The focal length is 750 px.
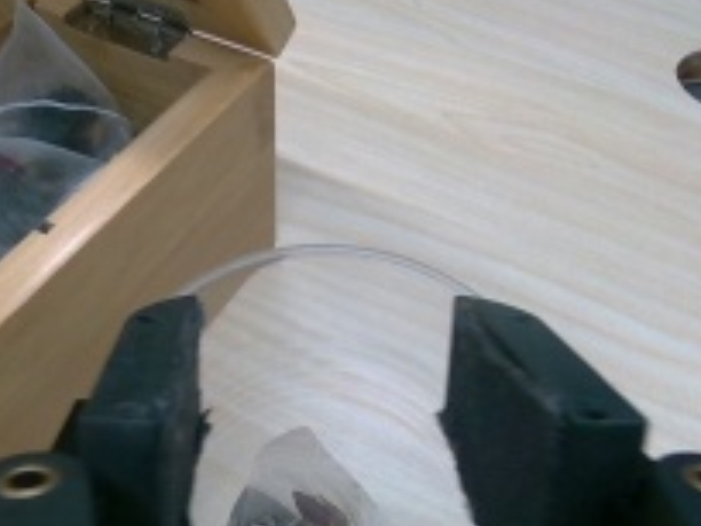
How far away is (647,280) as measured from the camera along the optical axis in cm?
26.4

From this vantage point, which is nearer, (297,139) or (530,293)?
(530,293)

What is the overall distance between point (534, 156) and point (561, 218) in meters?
0.033

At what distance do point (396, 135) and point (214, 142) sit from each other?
0.127 metres

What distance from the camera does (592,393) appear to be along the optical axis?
7.7cm

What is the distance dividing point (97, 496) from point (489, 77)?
0.298 m

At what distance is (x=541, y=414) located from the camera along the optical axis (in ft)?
0.253

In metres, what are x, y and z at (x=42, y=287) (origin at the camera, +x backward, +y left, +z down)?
(-0.150, 0.065, 0.005)

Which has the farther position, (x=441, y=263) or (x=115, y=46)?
(x=441, y=263)

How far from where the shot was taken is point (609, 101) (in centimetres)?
33.0

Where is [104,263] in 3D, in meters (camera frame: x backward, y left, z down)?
(-0.167, 0.057, 0.000)

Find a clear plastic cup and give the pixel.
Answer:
[341,324]

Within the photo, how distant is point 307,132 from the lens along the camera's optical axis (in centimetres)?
30.4

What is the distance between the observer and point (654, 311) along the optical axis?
0.835ft

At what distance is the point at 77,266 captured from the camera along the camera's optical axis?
0.520 ft

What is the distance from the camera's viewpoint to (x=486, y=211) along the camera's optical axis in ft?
0.920

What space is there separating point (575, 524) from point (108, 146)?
0.543 ft

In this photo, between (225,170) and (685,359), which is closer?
(225,170)
